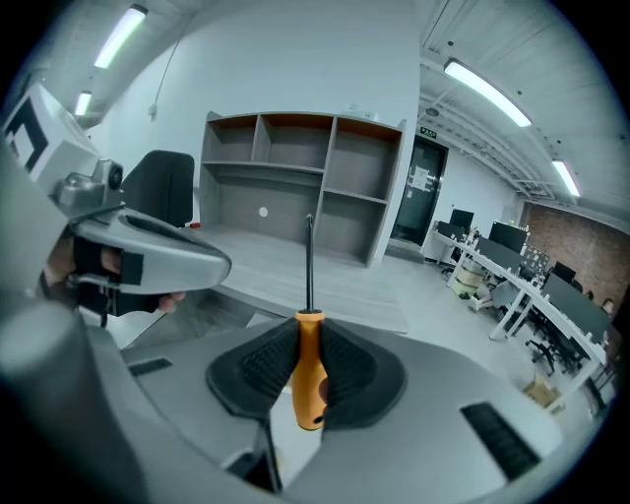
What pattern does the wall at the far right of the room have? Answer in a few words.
Reddish-brown brick pattern
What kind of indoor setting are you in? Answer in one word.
Office
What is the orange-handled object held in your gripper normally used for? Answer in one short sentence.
It is used for turning screws to tighten or loosen them.
Is it the case that the point at [332, 111] is closer to the camera than the screwdriver at [309, 340]? Yes or no?
No
